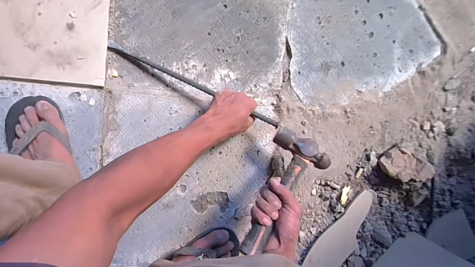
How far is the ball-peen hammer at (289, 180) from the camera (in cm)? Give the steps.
Opposite edges: (290, 130), (250, 255)
Real size parallel to the image plane ≈ 24.3 cm
Size in pixels = √((290 − 250)² + (255 − 130)²) = 131 px
Focal length ≈ 230 px
Distance = focal length × real size ÷ size in pixels = 230 × 24.3 ÷ 131 = 42.7 cm
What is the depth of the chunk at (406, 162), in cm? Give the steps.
Opposite edges: (382, 155), (430, 179)
Real size parallel to the image plane ≈ 12.7 cm
Size in pixels = √((430 − 382)² + (179 − 155)²) = 54 px
Distance = focal length × real size ÷ size in pixels = 230 × 12.7 ÷ 54 = 54.1 cm
